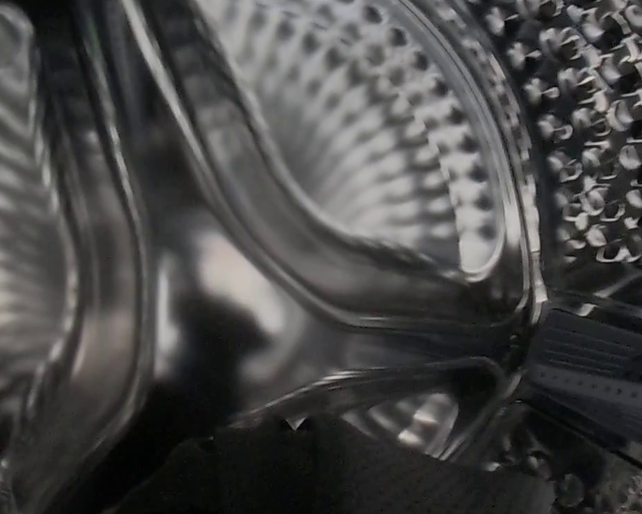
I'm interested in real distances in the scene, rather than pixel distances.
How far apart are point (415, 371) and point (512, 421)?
4.89 inches

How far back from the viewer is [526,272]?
29.0 centimetres

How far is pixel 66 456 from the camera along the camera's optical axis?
0.149m

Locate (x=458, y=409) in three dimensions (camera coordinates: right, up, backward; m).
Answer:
(0.121, -0.129, -0.290)

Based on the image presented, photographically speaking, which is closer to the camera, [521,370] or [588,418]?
[588,418]

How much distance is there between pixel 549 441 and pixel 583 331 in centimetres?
9.2

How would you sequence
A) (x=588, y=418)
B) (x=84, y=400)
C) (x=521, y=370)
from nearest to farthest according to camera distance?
(x=84, y=400)
(x=588, y=418)
(x=521, y=370)

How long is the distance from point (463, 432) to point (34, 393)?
32.6 cm

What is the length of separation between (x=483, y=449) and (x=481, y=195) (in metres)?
0.213

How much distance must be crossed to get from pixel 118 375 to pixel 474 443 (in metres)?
0.293

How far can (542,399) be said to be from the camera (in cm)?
25.4

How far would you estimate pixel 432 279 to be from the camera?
24.7 cm

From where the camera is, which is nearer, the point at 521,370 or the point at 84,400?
the point at 84,400

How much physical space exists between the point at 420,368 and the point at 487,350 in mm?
76

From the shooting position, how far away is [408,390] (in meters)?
0.254

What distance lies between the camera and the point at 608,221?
0.698ft

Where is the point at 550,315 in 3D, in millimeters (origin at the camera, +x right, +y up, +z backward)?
(190, -45, -275)

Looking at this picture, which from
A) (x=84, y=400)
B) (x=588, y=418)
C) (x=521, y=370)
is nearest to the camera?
(x=84, y=400)

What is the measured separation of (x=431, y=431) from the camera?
280mm

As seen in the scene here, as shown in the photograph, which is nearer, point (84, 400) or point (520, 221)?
point (84, 400)

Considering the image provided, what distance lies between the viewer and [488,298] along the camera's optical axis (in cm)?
28.1

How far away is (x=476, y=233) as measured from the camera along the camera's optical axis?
26.7cm

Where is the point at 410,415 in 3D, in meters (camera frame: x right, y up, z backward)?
(0.072, -0.122, -0.267)
